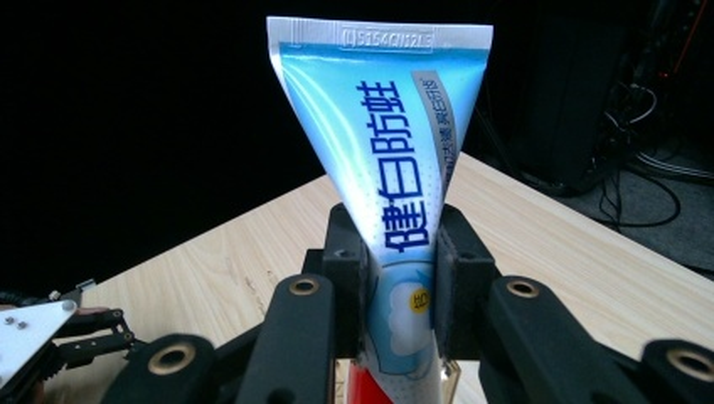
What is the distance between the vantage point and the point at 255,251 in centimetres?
42.5

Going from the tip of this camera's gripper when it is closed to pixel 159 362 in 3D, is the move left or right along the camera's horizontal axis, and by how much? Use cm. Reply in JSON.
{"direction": "left", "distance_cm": 3.9}

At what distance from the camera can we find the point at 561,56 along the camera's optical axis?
1.094 m

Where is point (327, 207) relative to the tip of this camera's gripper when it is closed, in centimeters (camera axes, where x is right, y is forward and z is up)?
(-4.6, 35.4, -0.1)

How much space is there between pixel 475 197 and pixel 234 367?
41.5cm

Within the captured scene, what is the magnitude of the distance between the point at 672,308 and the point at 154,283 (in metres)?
0.503

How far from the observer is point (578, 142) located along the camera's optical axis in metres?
1.188

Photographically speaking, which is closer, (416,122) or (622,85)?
(416,122)

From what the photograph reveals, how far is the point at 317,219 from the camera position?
0.452m

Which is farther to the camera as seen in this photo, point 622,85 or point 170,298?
point 622,85

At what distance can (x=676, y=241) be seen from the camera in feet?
3.696

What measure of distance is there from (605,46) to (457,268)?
1.228m

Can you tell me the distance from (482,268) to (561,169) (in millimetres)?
1400

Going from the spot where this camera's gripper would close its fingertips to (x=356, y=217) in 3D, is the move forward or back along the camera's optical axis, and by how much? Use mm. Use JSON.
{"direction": "back", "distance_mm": 27}

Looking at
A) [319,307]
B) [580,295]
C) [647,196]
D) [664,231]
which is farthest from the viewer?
[647,196]

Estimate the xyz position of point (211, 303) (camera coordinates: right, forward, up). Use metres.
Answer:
(-0.149, 0.375, -0.105)

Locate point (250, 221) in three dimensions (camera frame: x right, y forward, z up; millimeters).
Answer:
(-135, 467, -25)

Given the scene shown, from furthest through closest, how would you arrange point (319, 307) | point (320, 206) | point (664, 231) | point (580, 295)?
1. point (664, 231)
2. point (320, 206)
3. point (580, 295)
4. point (319, 307)

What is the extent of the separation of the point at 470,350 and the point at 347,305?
2.8 cm

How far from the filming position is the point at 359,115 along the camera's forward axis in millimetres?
89

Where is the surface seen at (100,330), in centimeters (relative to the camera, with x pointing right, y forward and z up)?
(-21.4, 30.3, -10.8)

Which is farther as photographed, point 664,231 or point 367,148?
point 664,231

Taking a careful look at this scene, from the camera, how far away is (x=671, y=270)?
0.331m

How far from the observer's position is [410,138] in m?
0.089

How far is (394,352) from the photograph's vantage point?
85 mm

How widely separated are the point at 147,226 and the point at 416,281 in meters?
0.630

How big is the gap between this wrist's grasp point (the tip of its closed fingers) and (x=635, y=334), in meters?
0.297
